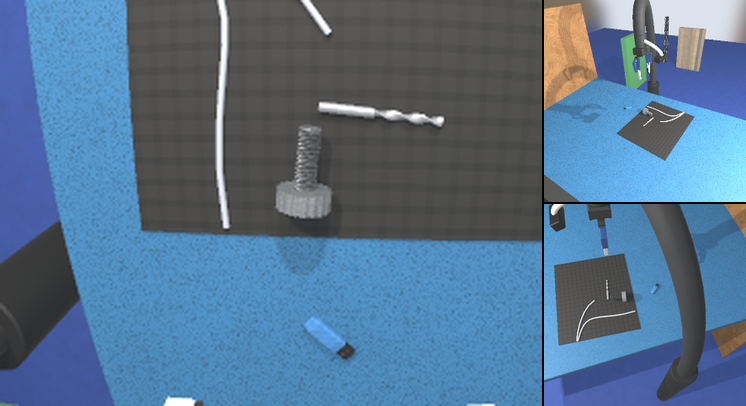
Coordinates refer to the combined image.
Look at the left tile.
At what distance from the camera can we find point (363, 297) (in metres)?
0.420

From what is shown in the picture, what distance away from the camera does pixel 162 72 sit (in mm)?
386

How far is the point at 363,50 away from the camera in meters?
0.358

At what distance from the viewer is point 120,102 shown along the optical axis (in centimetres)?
40.1

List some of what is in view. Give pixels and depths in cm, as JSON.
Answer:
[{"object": "bolt", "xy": [303, 188], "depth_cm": 37.0}, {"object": "plug", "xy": [328, 337], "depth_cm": 42.7}]

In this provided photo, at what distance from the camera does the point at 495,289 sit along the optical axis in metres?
0.400

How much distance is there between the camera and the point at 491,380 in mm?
428

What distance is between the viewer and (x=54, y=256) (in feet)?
1.842
